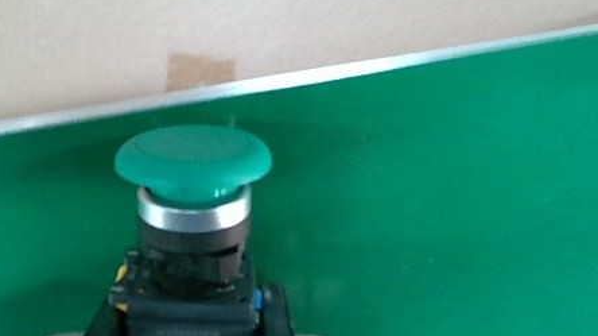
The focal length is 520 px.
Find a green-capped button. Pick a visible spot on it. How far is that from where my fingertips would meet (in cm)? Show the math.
Where the fingertips would meet: at (200, 315), depth ≈ 16.4 cm
Green-capped button: at (191, 166), depth ≈ 12.6 cm
Ahead = object depth - fingertip depth = 12.6 - 16.4 = -3.8 cm
Right of the fingertips ≈ 0.0 cm
Down from the fingertips ≈ -5.0 cm
Straight-line distance = sqrt(ahead^2 + right^2 + down^2) = sqrt((-3.8)^2 + 0.0^2 + (-5.0)^2) = 6.3 cm
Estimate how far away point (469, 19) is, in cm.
22.5
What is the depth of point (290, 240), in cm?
16.3
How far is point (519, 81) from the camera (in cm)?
15.8
